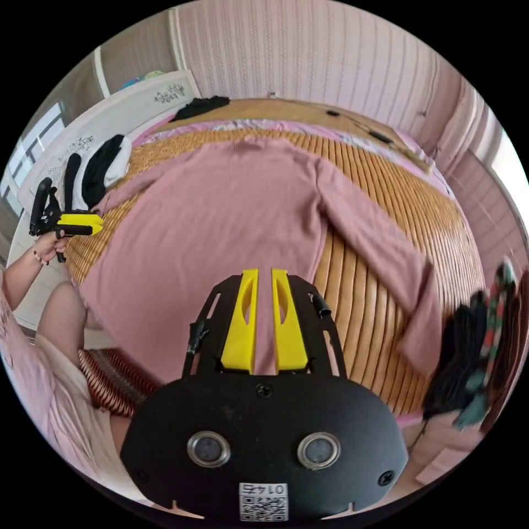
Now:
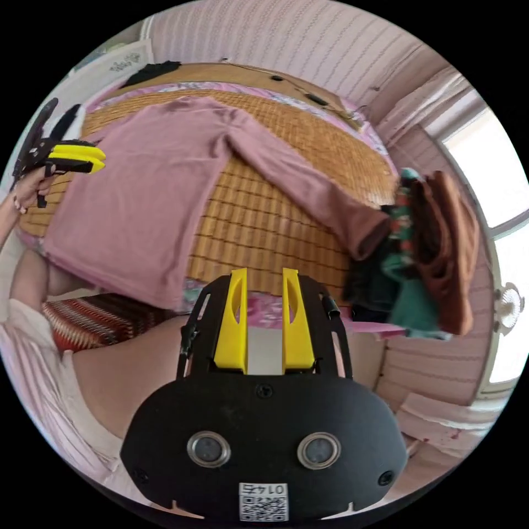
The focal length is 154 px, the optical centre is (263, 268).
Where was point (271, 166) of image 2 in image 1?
[377, 250]
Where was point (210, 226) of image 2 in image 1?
hidden
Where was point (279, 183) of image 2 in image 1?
[388, 278]
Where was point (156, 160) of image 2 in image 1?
[229, 231]
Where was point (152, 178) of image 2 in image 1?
[227, 262]
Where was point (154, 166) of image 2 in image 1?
[226, 241]
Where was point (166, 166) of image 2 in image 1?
[245, 244]
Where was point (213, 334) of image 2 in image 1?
on the gripper
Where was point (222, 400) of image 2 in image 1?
on the gripper
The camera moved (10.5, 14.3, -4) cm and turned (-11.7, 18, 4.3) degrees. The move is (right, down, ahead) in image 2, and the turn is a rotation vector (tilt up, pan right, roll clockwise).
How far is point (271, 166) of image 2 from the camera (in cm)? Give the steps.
Match in image 1: (377, 250)
Lens distortion: too large to triangulate
Estimated depth ≈ 31.9 cm
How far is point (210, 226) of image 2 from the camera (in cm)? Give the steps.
Match in image 1: hidden, so can't triangulate
Estimated depth ≈ 26.8 cm
